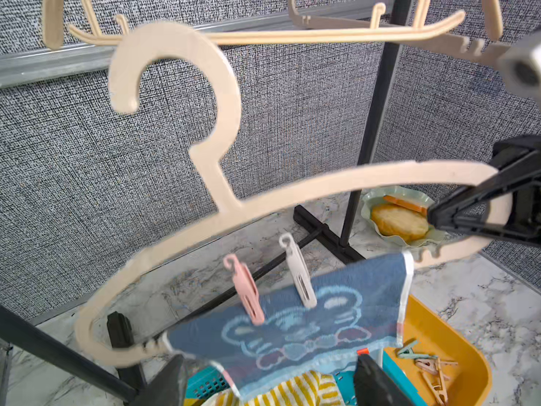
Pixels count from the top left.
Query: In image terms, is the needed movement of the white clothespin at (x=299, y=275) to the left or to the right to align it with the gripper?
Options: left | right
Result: left
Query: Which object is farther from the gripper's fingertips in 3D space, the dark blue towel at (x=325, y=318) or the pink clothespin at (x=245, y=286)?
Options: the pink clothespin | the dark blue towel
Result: the dark blue towel
